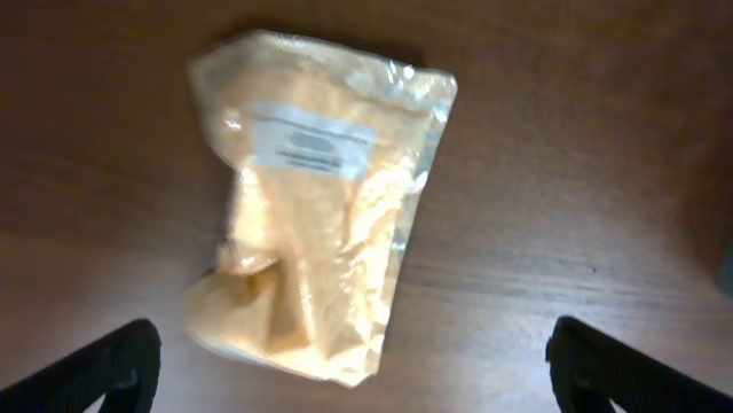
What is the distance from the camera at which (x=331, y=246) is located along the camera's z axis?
228 mm

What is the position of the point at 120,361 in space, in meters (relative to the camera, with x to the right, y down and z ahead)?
(-0.053, 0.033, 0.078)

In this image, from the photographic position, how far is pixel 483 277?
263 mm

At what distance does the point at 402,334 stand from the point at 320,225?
0.368ft

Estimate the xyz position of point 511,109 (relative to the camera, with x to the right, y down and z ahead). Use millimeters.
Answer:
(88, -60, 227)

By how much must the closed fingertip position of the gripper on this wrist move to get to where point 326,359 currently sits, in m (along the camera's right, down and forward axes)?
(-0.026, 0.065, 0.147)

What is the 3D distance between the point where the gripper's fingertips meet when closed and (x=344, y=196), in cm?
13.1

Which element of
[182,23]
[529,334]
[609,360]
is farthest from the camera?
[529,334]

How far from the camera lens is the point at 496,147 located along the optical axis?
234mm

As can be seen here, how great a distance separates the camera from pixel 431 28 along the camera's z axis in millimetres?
210

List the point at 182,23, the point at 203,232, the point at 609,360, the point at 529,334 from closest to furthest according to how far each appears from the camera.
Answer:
the point at 609,360
the point at 182,23
the point at 203,232
the point at 529,334

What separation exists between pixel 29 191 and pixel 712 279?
472mm

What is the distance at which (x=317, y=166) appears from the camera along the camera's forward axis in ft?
0.687

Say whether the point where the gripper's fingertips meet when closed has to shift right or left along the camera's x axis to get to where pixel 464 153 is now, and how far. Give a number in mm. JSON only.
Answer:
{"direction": "right", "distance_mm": 62}

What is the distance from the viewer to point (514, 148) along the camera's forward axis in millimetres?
235

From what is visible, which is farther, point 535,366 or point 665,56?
point 535,366

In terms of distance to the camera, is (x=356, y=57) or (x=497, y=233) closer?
(x=356, y=57)

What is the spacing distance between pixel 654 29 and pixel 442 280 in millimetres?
200

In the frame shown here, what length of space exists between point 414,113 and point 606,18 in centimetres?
12.4

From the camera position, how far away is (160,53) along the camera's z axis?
0.207m

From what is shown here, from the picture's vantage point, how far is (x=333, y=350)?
0.798 feet

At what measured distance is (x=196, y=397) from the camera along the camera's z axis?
0.923ft

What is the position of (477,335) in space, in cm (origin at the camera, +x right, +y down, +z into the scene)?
(8.2, 9.6, 27.9)

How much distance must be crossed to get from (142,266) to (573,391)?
254mm

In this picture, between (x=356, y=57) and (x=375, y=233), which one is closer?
(x=356, y=57)

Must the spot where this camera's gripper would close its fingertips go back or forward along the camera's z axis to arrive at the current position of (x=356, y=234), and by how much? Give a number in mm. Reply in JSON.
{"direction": "forward", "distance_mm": 136}

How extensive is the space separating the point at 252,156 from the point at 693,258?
31.4 cm
